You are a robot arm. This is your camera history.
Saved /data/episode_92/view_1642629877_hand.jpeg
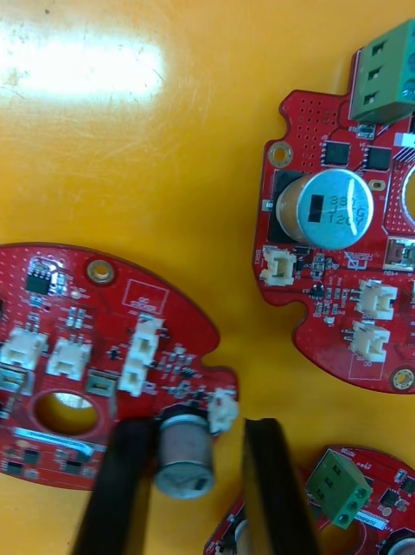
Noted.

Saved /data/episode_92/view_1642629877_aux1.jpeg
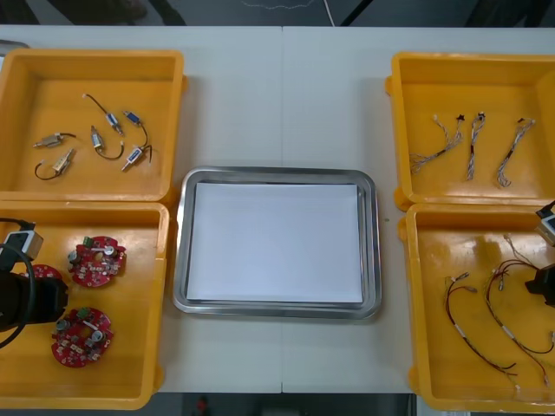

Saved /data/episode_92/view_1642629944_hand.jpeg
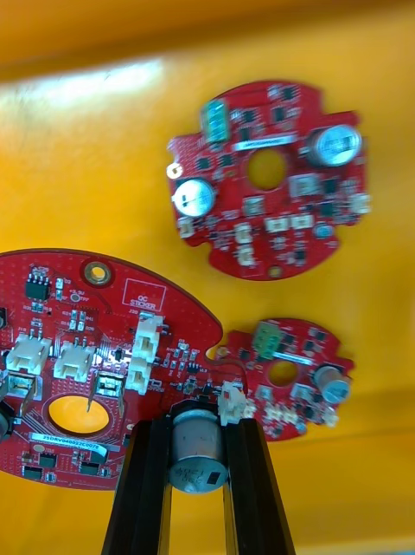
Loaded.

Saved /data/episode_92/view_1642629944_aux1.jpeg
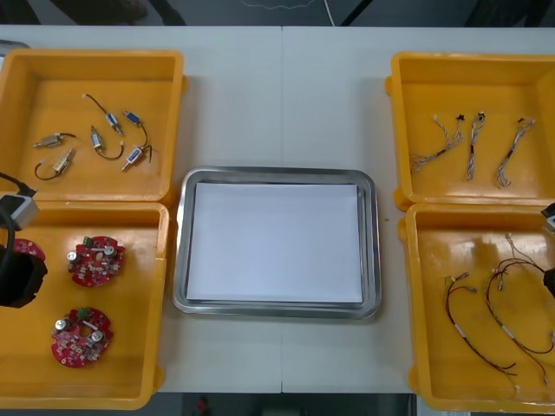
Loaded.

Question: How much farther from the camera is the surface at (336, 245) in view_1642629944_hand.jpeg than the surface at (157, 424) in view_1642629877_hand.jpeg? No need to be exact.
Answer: 67 mm

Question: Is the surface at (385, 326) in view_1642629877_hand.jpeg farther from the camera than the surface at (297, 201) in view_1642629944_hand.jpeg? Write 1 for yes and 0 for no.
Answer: 0

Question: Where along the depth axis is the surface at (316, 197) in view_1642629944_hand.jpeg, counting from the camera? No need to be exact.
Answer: 161 mm

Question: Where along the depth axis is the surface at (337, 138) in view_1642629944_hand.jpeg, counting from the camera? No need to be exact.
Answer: 137 mm

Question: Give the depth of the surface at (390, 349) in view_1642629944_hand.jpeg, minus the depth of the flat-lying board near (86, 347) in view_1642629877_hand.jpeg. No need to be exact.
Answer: 122 mm

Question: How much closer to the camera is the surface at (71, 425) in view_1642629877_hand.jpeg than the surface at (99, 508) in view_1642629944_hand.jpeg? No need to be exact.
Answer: 130 mm

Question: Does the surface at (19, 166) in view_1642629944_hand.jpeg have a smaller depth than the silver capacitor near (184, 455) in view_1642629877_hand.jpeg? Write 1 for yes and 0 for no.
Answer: 0

